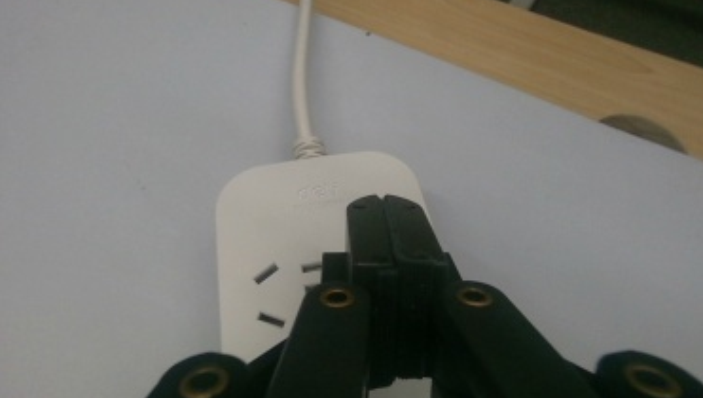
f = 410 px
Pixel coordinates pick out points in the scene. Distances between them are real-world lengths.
<question>Work out how far the point at (595, 283) is from the point at (110, 201).</question>
<answer>18.8 cm</answer>
<question>I'm trying to figure out if the point at (116, 287) or the point at (647, 355) is closer to the camera. Which?</question>
<answer>the point at (647, 355)</answer>
<question>Determine whether the point at (256, 42) is positioned farther from the camera than the point at (110, 201). True or false?</question>
<answer>true</answer>
